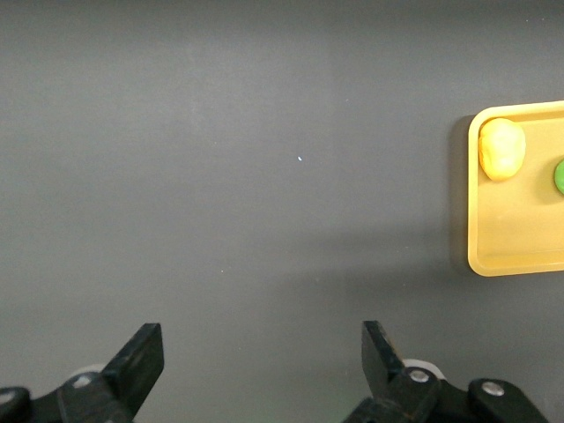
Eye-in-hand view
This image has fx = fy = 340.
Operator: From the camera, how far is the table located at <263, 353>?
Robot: Along the camera's viewing axis, the table located at <263, 353> is 59.9 cm out.
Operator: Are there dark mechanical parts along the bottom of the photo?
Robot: Yes, two black gripper fingers reach in from the bottom edge.
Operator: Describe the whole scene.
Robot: A mostly bare grey surface fills the view, with two black gripper fingers at the bottom. At the right edge is a partly visible yellow tray holding a rounded yellow object and part of a green one.
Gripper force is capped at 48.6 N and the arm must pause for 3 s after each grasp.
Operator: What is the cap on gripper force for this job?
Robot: The gripper force is capped at 48.6 N.
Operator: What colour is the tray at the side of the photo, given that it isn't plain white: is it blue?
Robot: Yellow
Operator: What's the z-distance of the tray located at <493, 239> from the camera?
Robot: The tray located at <493, 239> lies at roughly 55.6 cm from the camera.
